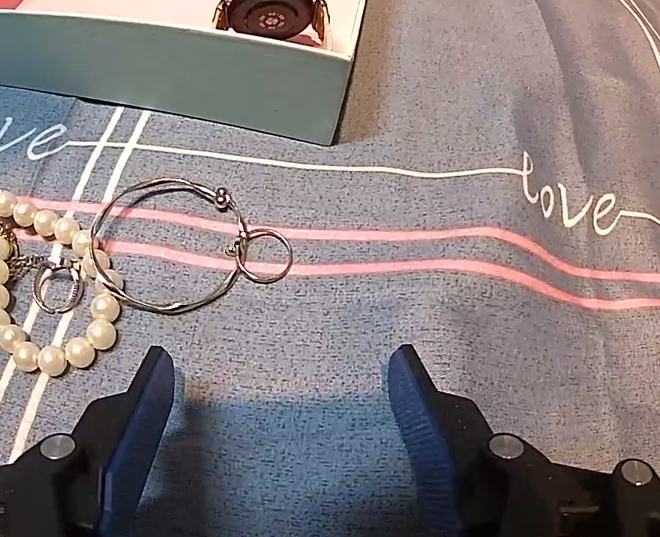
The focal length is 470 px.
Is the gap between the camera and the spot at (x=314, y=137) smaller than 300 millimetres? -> Yes
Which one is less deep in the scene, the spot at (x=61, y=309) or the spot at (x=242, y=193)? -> The spot at (x=61, y=309)
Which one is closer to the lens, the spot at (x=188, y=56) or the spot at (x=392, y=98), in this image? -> The spot at (x=188, y=56)
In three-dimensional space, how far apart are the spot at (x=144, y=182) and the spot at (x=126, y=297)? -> ~47 millimetres
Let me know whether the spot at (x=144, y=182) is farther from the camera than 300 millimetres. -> No
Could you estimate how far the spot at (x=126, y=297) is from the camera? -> ~144 millimetres
